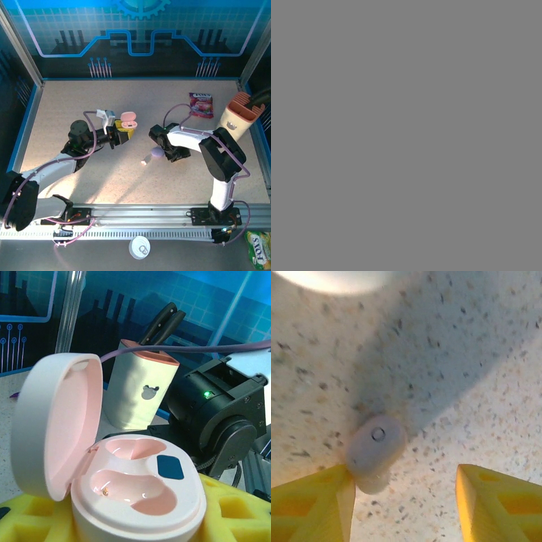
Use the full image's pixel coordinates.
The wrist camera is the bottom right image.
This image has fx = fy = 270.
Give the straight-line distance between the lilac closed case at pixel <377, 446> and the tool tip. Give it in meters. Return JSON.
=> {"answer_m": 0.016}
